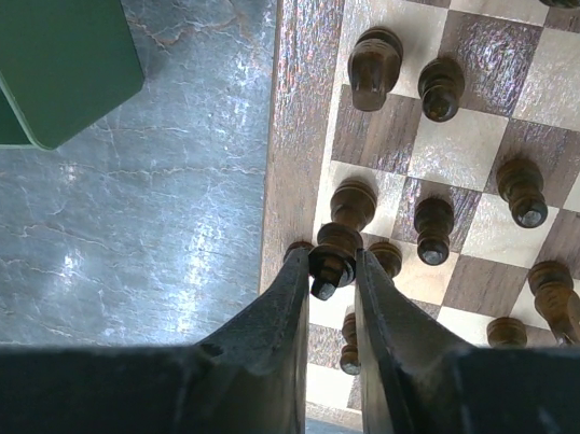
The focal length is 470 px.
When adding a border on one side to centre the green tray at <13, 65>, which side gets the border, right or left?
left

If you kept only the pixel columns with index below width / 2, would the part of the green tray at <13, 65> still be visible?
yes

